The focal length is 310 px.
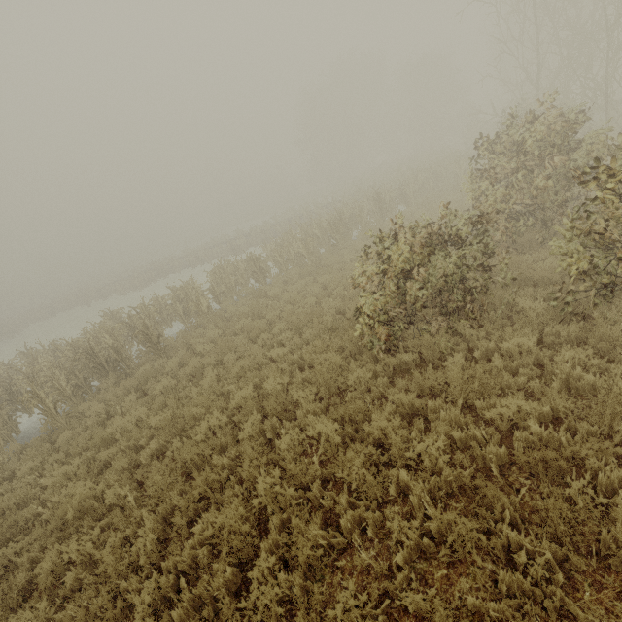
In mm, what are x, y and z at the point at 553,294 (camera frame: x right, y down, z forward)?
(4087, -270, 5242)

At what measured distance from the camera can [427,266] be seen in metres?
6.29

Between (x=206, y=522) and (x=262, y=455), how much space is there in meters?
1.22

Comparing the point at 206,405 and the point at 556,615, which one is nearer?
the point at 556,615

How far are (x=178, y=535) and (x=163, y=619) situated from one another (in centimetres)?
122

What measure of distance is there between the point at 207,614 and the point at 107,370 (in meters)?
9.89

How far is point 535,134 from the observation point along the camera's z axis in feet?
24.5

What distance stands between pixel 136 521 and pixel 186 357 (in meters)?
5.40

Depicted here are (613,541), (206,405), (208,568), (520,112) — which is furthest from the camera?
(520,112)

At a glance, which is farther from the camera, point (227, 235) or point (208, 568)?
point (227, 235)

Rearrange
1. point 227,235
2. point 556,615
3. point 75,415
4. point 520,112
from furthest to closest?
point 227,235 → point 520,112 → point 75,415 → point 556,615

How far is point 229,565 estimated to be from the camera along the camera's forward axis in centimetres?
406

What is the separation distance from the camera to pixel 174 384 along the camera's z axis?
970 cm

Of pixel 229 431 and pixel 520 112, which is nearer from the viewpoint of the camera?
pixel 229 431

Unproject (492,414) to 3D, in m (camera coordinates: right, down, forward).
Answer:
(2.52, 1.44, 4.33)

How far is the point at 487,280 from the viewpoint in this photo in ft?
20.7

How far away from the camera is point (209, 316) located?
1266 centimetres

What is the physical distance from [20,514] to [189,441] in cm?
357

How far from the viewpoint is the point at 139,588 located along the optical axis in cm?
411
